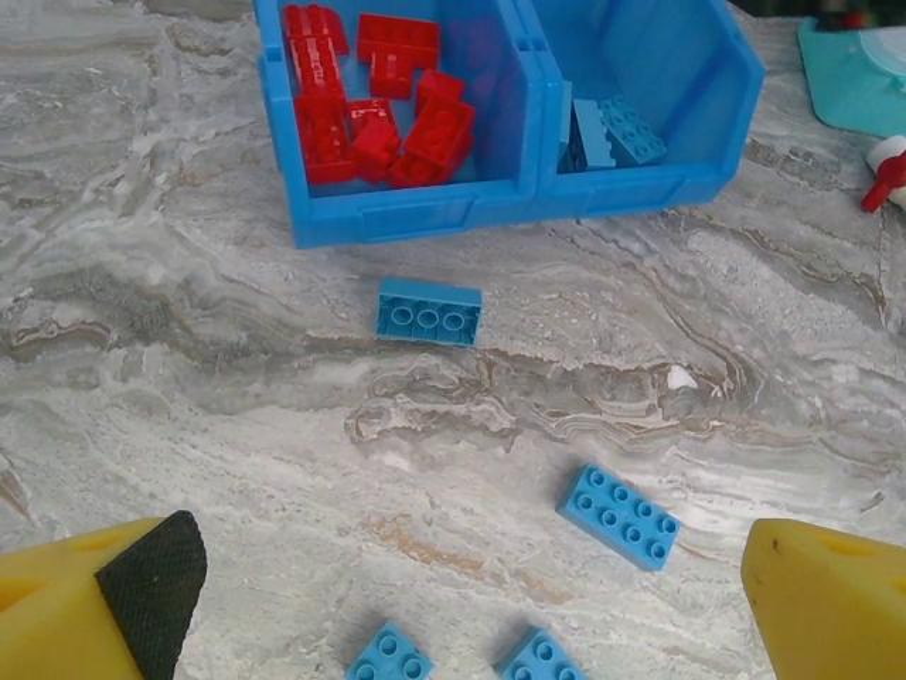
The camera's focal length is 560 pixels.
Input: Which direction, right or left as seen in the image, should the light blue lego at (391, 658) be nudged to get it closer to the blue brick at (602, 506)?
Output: right
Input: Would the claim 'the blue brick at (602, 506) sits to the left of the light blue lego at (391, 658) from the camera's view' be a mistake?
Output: yes
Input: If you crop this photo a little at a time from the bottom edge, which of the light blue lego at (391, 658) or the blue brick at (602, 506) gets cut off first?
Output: the light blue lego
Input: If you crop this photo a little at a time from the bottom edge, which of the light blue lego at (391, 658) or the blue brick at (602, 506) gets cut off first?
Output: the light blue lego
